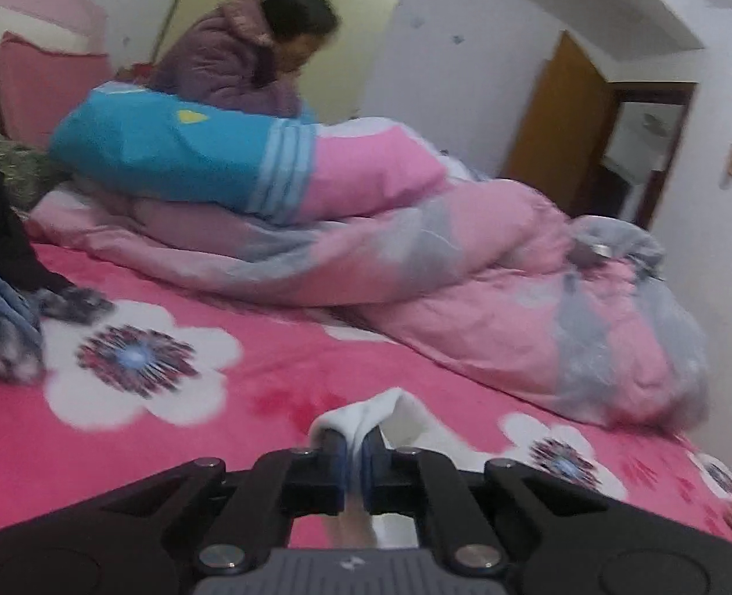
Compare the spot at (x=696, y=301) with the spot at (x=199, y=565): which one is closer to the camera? The spot at (x=199, y=565).
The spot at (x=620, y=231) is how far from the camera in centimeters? About 91.0 centimeters.
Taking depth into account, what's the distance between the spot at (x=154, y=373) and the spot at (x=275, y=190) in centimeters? About 32.3 centimeters.
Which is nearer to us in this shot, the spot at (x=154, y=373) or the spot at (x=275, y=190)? The spot at (x=154, y=373).
